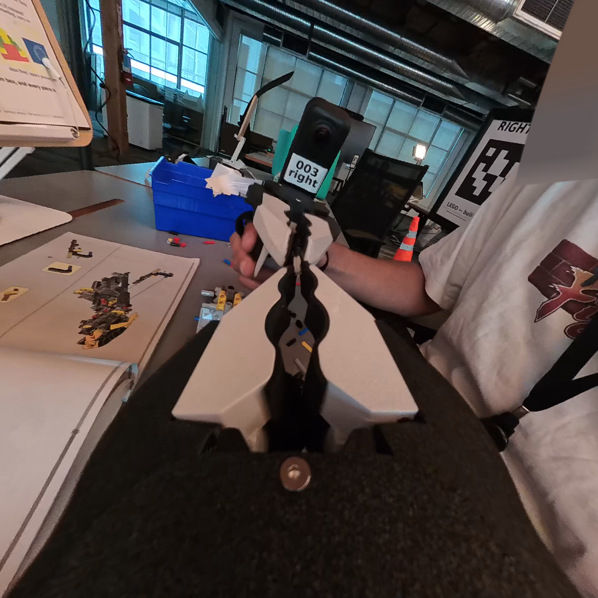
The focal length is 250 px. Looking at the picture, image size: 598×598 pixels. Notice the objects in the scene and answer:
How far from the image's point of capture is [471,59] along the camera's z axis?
4.200 m

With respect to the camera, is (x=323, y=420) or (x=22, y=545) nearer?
(x=22, y=545)

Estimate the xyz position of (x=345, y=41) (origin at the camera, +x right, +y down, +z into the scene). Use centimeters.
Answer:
(86.1, -472.0, 460.6)

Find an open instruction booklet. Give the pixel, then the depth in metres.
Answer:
(97,291), 0.302 metres

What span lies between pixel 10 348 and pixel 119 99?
4694mm

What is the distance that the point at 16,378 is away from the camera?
0.163m

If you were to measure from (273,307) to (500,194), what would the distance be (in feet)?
1.324

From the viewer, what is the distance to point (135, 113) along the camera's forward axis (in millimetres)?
4142

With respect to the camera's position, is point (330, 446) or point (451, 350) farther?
point (451, 350)

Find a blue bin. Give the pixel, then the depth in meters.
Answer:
(194,201), 0.470 meters

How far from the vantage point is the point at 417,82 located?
490.7 centimetres

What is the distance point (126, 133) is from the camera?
143.74 inches

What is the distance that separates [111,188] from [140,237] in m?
0.276

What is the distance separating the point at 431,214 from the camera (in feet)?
2.742

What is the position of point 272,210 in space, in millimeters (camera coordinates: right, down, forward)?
(-20, -66, 188)

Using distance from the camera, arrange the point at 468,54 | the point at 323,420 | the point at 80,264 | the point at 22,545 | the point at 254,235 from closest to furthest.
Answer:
1. the point at 22,545
2. the point at 254,235
3. the point at 323,420
4. the point at 80,264
5. the point at 468,54

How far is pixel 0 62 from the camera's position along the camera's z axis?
0.289 m

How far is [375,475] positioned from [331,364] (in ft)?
0.107

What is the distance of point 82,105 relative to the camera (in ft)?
1.287
